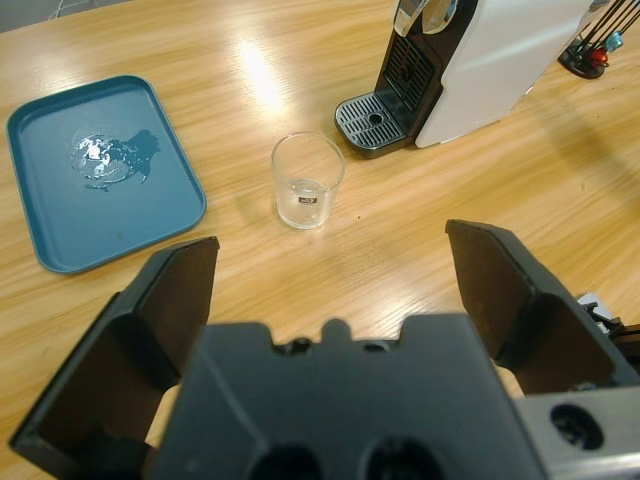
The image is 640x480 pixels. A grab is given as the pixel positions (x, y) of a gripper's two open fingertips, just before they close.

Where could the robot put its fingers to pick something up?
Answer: [[264, 169], [349, 183]]

